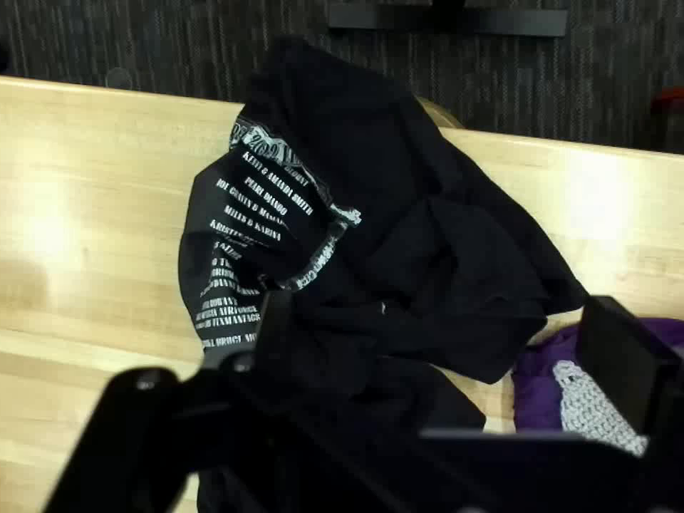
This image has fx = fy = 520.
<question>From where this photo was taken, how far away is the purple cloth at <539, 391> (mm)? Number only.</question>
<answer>448</answer>
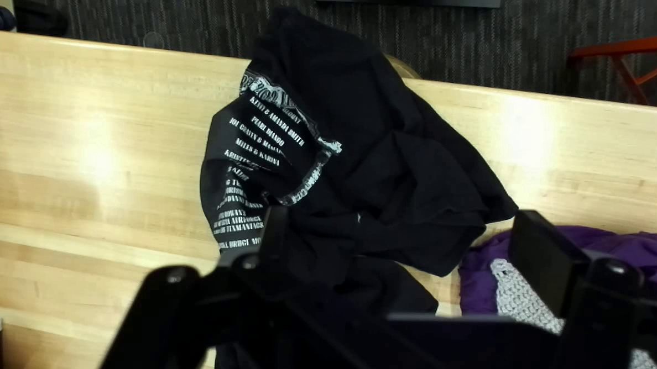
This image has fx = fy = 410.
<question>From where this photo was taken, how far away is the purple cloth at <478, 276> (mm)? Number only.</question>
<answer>450</answer>
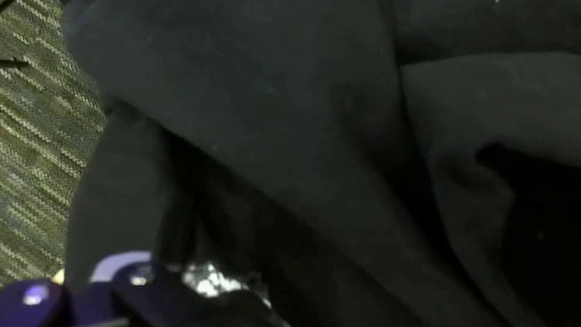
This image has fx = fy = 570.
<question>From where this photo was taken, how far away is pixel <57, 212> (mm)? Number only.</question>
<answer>1269</answer>
